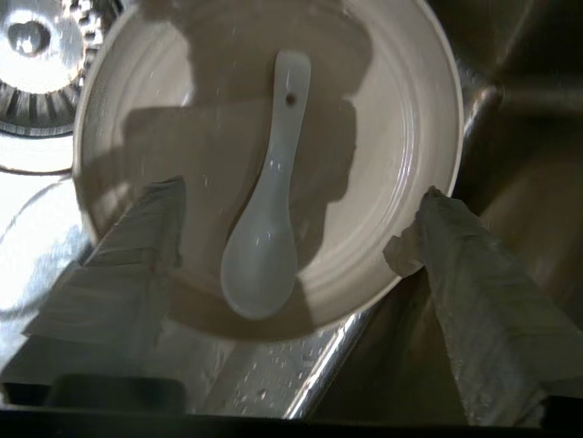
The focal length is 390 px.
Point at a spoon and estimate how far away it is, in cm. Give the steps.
Position in the image: (259, 254)
Opposite edges: (253, 318), (280, 51)
Size in pixels = sqrt((280 - 253)**2 + (318 - 51)**2) = 268 px
Physical size ~ 14.2 cm
Depth = focal length * physical size / size in pixels = 390 * 14.2 / 268 = 20.7 cm
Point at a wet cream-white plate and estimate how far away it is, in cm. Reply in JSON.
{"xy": [173, 120], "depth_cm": 18.7}
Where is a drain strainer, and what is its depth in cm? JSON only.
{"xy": [5, 50], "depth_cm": 16.7}
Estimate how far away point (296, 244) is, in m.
0.22
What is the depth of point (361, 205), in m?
0.23
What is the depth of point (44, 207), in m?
0.19
